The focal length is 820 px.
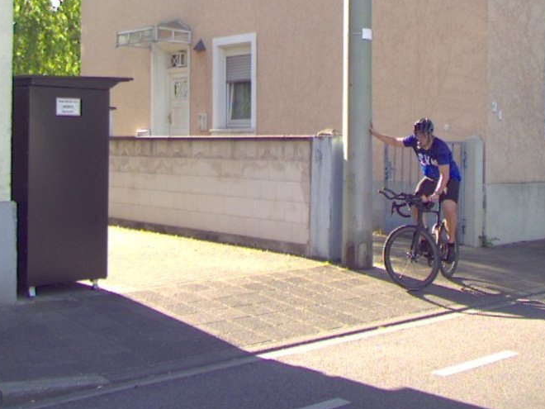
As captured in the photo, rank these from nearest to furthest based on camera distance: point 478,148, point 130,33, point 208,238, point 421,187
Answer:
point 421,187 < point 208,238 < point 478,148 < point 130,33

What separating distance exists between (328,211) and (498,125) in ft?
12.7

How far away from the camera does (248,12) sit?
15913 millimetres

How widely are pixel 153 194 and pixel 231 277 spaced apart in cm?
439

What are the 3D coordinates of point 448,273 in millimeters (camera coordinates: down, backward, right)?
(765, -9719, 2013)

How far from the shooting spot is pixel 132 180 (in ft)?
42.9

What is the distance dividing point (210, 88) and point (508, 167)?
6.65m

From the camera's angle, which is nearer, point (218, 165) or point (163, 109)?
point (218, 165)

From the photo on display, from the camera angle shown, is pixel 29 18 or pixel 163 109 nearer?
pixel 163 109

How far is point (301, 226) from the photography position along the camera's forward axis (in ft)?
34.0

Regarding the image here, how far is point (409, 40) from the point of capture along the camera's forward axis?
1324 cm

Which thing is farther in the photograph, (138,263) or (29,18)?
(29,18)

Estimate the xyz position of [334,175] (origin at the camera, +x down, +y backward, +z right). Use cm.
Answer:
(-34, -995, 73)

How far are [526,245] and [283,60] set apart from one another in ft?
18.4

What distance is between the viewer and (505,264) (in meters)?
10.6

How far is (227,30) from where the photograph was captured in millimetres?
16403

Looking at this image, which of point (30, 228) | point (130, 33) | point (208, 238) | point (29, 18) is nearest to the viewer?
point (30, 228)

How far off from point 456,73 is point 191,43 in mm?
6590

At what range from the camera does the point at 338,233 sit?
10.0 metres

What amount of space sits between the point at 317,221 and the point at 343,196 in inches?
16.7

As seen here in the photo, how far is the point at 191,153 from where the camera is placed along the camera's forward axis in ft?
39.1

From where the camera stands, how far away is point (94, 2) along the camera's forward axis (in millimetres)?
19974

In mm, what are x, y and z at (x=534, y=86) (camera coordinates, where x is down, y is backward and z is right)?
(-1799, -13148, 4108)
